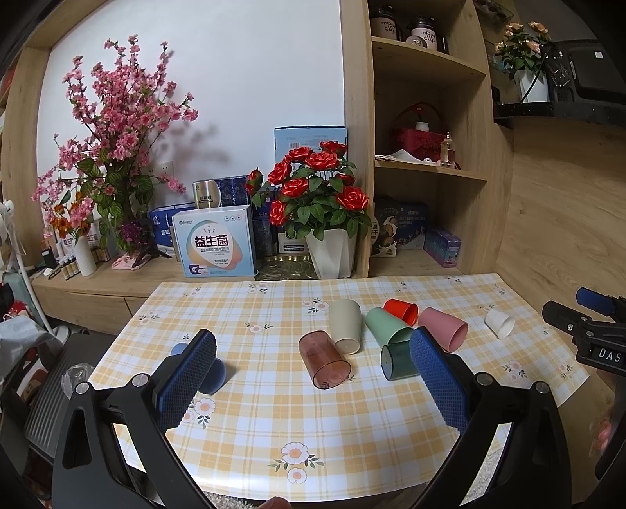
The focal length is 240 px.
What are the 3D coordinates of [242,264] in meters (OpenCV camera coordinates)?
(-0.237, 0.013, 0.808)

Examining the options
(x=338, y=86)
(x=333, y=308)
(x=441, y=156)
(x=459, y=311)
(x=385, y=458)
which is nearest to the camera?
(x=385, y=458)

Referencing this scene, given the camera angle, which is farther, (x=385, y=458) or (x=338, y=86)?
(x=338, y=86)

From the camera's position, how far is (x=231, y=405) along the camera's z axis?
34.2 cm

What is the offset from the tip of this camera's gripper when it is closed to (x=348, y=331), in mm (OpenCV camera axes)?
(73, 102, 320)

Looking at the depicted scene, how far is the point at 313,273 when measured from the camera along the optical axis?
2.753ft

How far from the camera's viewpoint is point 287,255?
976mm

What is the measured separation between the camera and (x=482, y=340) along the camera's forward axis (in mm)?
451

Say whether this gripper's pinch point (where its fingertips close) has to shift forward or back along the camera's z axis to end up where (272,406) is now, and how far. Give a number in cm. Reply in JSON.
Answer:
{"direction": "forward", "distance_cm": 21.7}

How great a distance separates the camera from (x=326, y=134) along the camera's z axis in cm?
81.5

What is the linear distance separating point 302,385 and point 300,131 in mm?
818

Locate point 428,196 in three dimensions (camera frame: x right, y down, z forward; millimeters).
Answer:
(528, -288, 975)

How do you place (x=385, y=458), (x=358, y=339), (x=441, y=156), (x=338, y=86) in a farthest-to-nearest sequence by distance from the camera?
(x=338, y=86) → (x=441, y=156) → (x=358, y=339) → (x=385, y=458)

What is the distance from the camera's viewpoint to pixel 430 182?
950 millimetres

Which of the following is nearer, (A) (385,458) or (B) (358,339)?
(A) (385,458)

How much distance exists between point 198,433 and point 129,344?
32.0cm

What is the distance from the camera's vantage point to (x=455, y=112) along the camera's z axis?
2.265 feet

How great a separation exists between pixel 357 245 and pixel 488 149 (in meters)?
0.571

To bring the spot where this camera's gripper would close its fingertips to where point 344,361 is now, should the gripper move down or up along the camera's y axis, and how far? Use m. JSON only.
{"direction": "down", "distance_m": 0.131}

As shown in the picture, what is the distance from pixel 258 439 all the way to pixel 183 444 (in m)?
0.126

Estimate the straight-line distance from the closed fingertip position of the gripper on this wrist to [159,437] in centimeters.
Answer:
9.8

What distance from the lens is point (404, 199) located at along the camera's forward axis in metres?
0.982

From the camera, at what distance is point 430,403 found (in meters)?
0.329

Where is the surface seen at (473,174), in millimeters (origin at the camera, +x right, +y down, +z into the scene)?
(519, -276, 608)

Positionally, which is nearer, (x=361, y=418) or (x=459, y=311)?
(x=361, y=418)

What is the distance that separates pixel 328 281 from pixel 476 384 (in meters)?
0.674

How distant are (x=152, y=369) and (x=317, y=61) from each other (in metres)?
1.169
